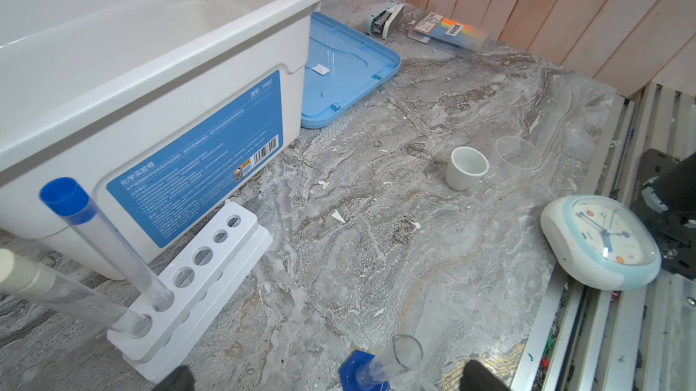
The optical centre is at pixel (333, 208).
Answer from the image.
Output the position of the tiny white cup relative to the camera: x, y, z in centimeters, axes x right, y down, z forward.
18.3, -6.4, 35.8
